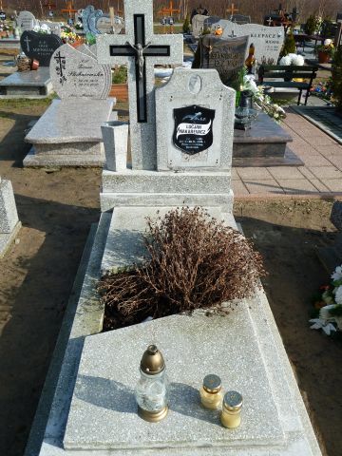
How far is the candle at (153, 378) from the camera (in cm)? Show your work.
Edges: (150, 344), (154, 422)
Actual size: about 27.9 cm
Size in pixels = sqrt((154 - 150)^2 + (422 - 344)^2) = 78 px
Focal length: about 390 px
Distance from the camera = focal length * actual size / size in pixels = 390 * 27.9 / 78 = 139.5 cm
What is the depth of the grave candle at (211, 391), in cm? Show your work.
Edges: (211, 374), (211, 409)
Actual size: about 13.7 cm
Size in pixels = 409 - 374 = 35 px
Distance from the camera = focal length * actual size / size in pixels = 390 * 13.7 / 35 = 152.7 cm
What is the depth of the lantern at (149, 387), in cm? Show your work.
Edges: (149, 344), (153, 422)
Actual size: about 27.8 cm
Size in pixels = sqrt((153 - 149)^2 + (422 - 344)^2) = 78 px
Distance from the camera = focal length * actual size / size in pixels = 390 * 27.8 / 78 = 139.0 cm
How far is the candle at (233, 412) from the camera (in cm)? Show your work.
Edges: (233, 390), (229, 429)
Actual size: about 14.1 cm
Size in pixels = sqrt((233 - 229)^2 + (429 - 390)^2) = 39 px
Distance from the camera = focal length * actual size / size in pixels = 390 * 14.1 / 39 = 141.0 cm
